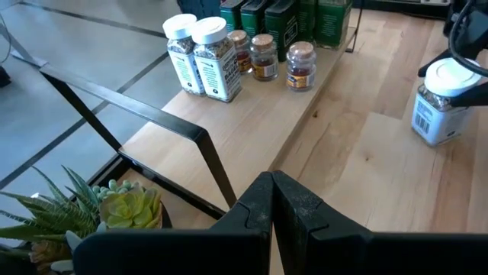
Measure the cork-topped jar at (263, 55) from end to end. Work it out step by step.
True size ≈ 6.5 cm
Endpoints: (262, 34), (266, 80)
Size in the image = √((266 − 262)² + (80 − 34)²) = 46 px
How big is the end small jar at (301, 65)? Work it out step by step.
True size ≈ 6.6 cm
Endpoints: (301, 41), (301, 91)
Size in the image = 91 − 41 = 50 px
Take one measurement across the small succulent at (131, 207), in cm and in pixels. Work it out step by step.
True size ≈ 6.1 cm
Endpoints: (100, 207), (162, 207)
Size in the image = 162 − 100 = 62 px
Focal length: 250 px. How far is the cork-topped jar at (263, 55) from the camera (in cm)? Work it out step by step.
Depth = focal length × true size / size in the image = 250 × 6.5 / 46 = 35.3 cm
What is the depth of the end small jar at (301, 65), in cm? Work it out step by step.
Depth = focal length × true size / size in the image = 250 × 6.6 / 50 = 33.0 cm
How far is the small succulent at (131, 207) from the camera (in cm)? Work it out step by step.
Depth = focal length × true size / size in the image = 250 × 6.1 / 62 = 24.6 cm
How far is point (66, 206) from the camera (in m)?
0.22
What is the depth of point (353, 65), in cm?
44.9
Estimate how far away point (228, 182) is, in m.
0.20
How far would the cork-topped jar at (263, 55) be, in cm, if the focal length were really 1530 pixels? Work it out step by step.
Depth = focal length × true size / size in the image = 1530 × 6.5 / 46 = 216.2 cm
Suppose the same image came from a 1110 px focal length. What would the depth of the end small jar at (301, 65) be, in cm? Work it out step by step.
Depth = focal length × true size / size in the image = 1110 × 6.6 / 50 = 146.5 cm
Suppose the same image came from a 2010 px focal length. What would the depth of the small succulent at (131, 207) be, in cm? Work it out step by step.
Depth = focal length × true size / size in the image = 2010 × 6.1 / 62 = 197.8 cm
